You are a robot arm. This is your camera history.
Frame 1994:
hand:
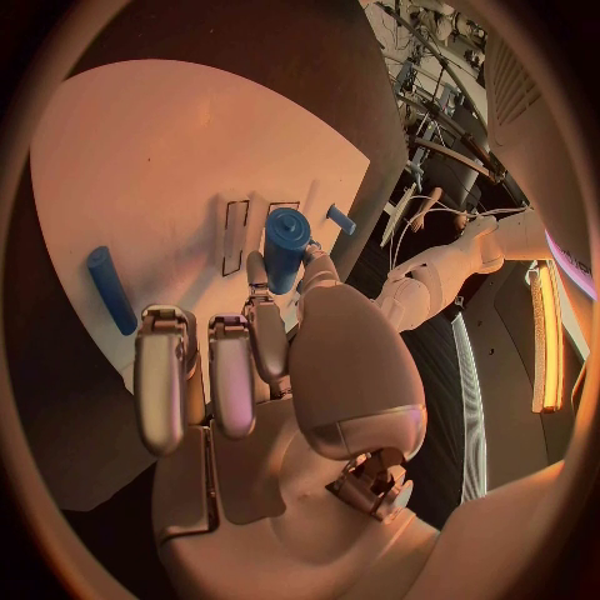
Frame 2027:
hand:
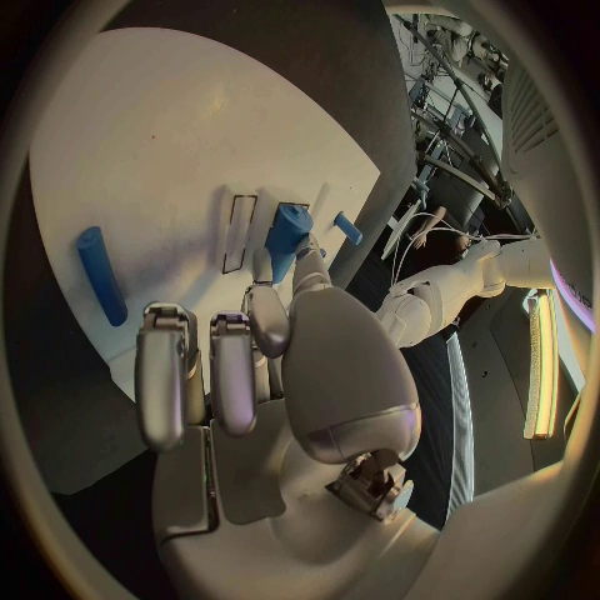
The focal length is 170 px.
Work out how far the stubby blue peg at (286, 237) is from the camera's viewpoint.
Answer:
5 inches
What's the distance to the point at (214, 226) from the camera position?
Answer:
4 inches
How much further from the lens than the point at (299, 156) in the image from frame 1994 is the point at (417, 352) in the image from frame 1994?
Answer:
53 inches
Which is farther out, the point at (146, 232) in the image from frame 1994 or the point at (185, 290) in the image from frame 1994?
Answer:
the point at (185, 290) in the image from frame 1994
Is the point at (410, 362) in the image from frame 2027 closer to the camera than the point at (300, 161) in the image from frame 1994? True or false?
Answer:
false
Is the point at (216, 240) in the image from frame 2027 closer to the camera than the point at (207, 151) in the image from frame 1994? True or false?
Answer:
false
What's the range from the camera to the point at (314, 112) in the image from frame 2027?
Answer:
4 inches
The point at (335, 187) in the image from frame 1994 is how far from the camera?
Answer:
8 inches
